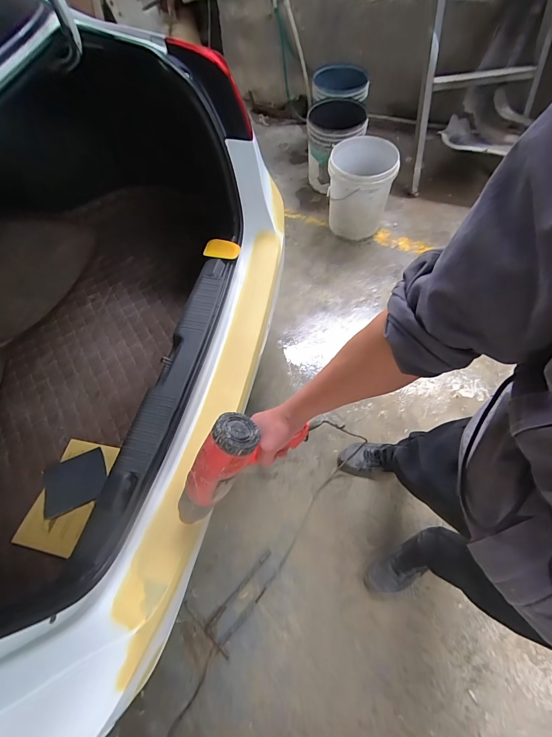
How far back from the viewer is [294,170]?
2.212 m

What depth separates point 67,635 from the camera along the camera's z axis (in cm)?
49.8

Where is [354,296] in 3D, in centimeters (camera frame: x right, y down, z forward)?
(38.7, -35.9, 170.5)

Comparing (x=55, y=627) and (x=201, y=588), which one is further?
(x=201, y=588)

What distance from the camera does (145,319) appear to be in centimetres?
100.4

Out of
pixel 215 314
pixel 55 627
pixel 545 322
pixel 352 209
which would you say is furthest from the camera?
pixel 352 209

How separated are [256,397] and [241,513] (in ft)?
1.536

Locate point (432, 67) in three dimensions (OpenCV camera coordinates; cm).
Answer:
(74.6, -143.0, 163.3)

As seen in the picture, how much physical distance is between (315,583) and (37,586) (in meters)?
0.822

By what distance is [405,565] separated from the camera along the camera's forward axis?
3.623 ft

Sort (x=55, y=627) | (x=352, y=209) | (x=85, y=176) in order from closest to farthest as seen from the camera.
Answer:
(x=55, y=627)
(x=85, y=176)
(x=352, y=209)

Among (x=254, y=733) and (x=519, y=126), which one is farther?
(x=519, y=126)

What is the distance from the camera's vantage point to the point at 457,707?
98.6 cm

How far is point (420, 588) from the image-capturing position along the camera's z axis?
3.659 feet

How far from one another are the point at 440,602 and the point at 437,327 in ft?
3.865

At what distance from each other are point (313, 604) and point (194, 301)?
1017 millimetres

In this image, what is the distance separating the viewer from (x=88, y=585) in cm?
54.6

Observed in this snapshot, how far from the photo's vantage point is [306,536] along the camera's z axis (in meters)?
1.218

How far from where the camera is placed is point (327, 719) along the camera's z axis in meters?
0.976

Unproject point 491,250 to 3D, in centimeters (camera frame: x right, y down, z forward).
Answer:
(15.9, -8.7, 25.3)

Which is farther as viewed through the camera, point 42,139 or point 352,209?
point 352,209

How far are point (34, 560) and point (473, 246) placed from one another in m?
0.910

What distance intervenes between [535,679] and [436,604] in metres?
0.322
